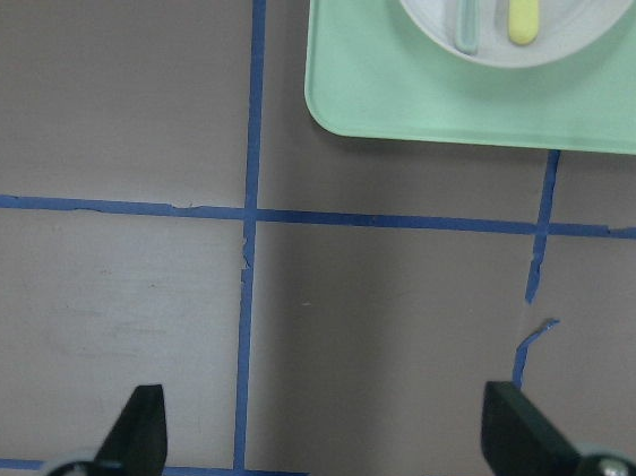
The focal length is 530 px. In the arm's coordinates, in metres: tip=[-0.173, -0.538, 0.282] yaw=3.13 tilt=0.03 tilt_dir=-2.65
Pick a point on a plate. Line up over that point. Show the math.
Plate: pixel (573, 23)
Where the gripper would land: (296, 251)
Gap right in the picture ≈ 0.207 m
Gap up in the picture ≈ 0.169 m
Picture right, in the arm's axes = (cos(yaw), sin(yaw)) = (cos(3.13), sin(3.13)) = (-1.000, 0.012)
Picture up, in the arm's axes = (-sin(yaw), cos(yaw)) = (-0.012, -1.000)
Move = gap right · picture right + gap up · picture up = 0.207 · (-1.000, 0.012) + 0.169 · (-0.012, -1.000) = (-0.209, -0.167) m
New position = tip + move = (-0.173, -0.538) + (-0.209, -0.167) = (-0.382, -0.705) m
Length of the move = √((-0.209)² + (-0.167)²) = 0.268 m
Lined up to begin with (within 0.02 m)? 0.268 ≥ 0.02, so no
